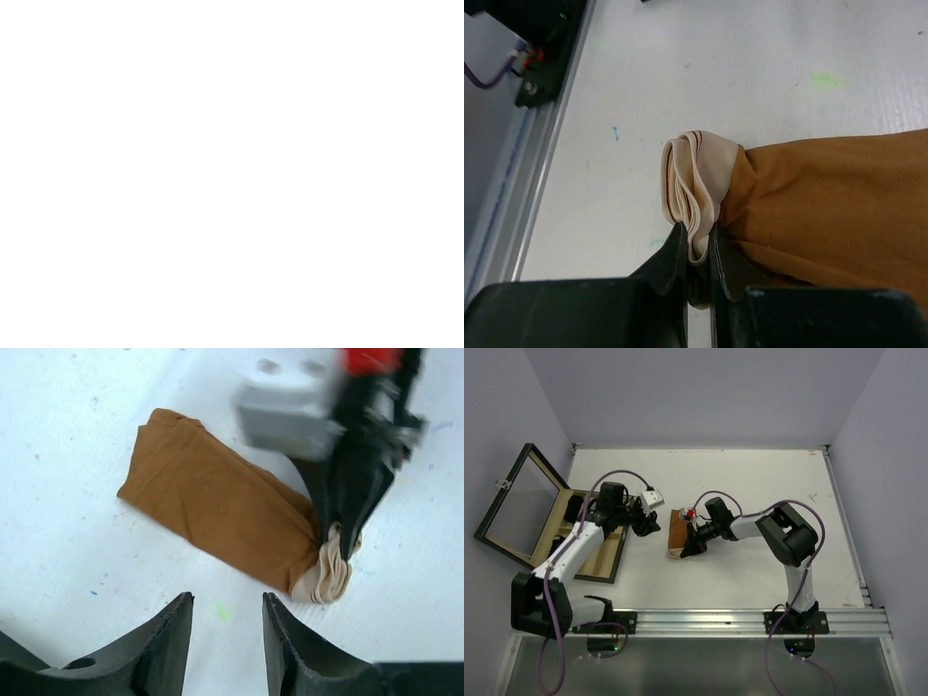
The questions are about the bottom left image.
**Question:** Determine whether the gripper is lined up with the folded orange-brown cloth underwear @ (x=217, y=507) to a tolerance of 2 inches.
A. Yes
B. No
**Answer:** B.

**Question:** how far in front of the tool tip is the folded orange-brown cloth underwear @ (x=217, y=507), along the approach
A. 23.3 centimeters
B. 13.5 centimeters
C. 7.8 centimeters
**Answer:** B.

